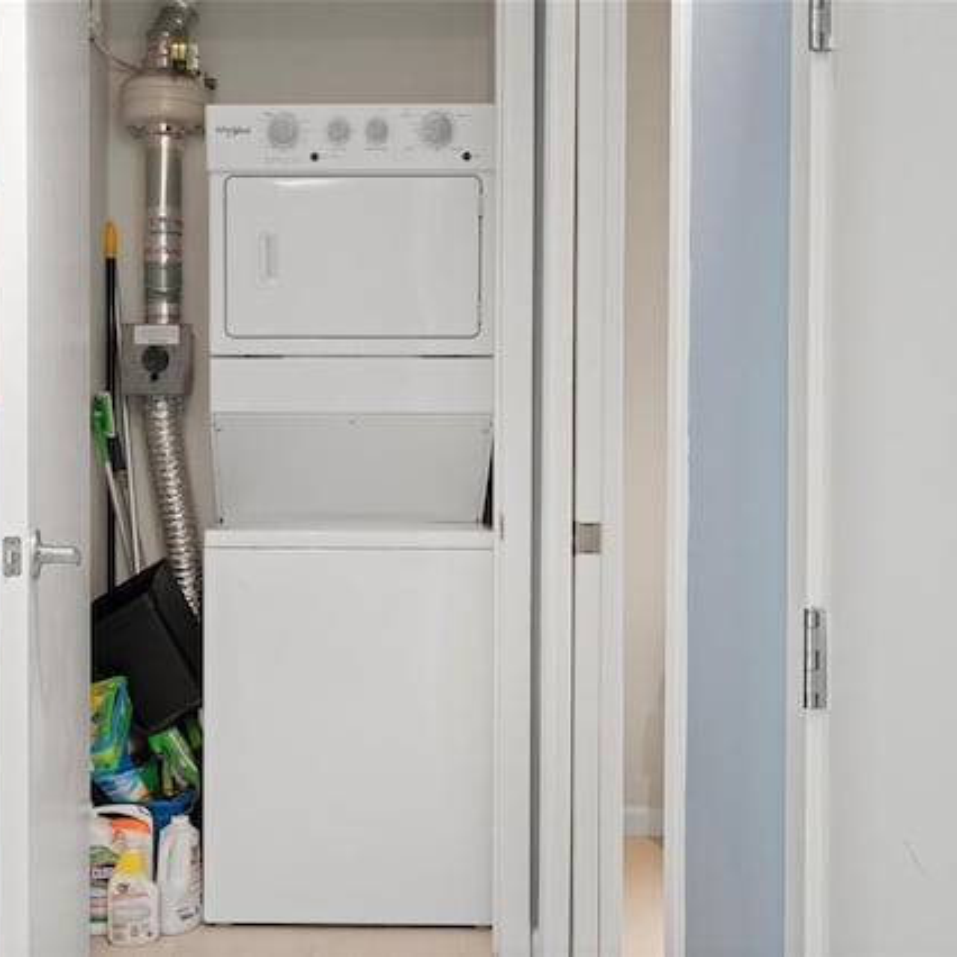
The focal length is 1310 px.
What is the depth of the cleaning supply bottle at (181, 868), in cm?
276.2
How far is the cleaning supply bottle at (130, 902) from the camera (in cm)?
267.8
